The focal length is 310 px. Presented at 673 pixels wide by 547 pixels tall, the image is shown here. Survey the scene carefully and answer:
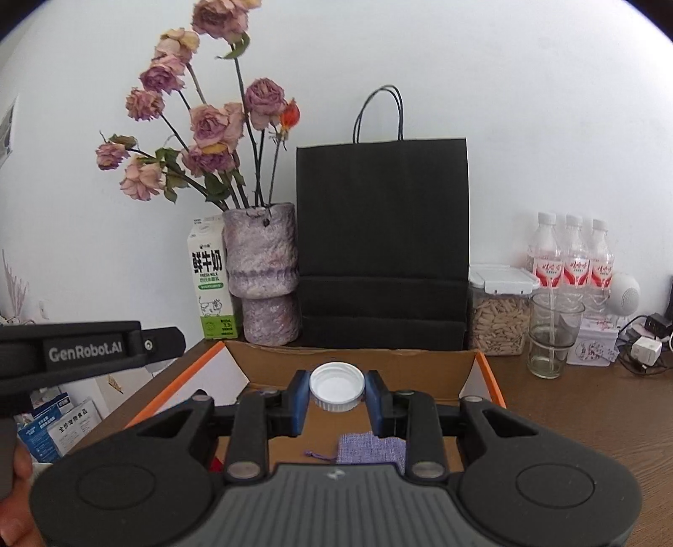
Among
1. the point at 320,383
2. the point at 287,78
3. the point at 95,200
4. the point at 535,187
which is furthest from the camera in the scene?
the point at 95,200

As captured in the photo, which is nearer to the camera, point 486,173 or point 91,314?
point 486,173

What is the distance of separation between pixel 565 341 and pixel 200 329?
0.726 metres

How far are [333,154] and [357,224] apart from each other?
10.9cm

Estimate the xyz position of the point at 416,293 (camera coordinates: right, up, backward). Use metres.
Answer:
(0.111, 0.016, -0.432)

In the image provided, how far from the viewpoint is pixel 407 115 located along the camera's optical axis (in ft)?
1.460

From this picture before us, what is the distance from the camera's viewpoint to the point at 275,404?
9.7 centimetres

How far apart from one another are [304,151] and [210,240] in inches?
8.78

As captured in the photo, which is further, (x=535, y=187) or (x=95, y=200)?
(x=95, y=200)

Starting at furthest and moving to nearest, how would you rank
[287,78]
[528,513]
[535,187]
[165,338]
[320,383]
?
[287,78]
[535,187]
[320,383]
[165,338]
[528,513]

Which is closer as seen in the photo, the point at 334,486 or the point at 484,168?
the point at 334,486

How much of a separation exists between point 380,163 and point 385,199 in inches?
2.05

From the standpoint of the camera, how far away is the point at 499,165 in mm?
435

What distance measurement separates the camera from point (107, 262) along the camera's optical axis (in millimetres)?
720

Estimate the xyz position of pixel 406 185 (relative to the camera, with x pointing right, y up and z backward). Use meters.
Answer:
(0.093, 0.160, -0.393)

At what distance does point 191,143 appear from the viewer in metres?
0.541

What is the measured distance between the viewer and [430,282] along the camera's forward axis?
0.421m

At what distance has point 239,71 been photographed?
293mm

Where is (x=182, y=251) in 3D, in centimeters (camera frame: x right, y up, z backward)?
(-35.0, 11.8, -63.9)

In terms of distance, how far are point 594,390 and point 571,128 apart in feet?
1.434

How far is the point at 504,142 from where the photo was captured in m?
0.418

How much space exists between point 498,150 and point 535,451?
1.711ft

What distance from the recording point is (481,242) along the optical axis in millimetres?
487
